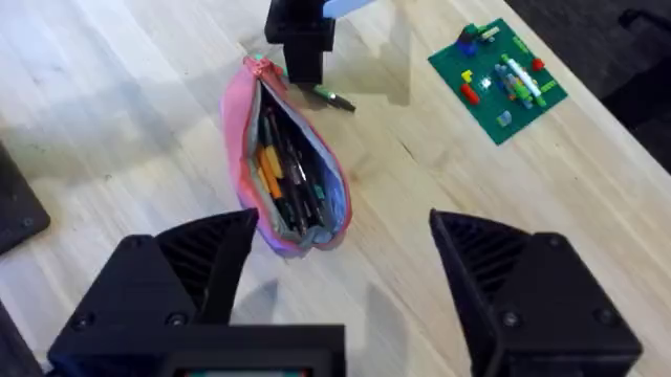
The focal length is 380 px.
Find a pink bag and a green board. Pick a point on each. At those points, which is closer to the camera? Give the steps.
Pink bag: at (257, 89), depth ≈ 38.7 cm
Green board: at (451, 62), depth ≈ 55.8 cm
Compare the depths: 38.7 < 55.8
Closer: pink bag
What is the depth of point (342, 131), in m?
0.493
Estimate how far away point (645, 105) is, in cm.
129.2
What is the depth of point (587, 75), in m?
1.793
